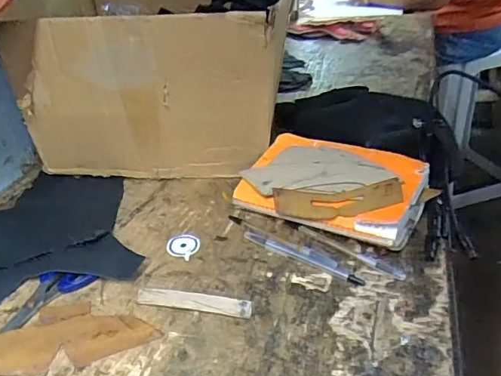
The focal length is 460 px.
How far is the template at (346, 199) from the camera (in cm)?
52.5
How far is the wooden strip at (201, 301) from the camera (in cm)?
47.8
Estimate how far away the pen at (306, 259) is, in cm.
51.0
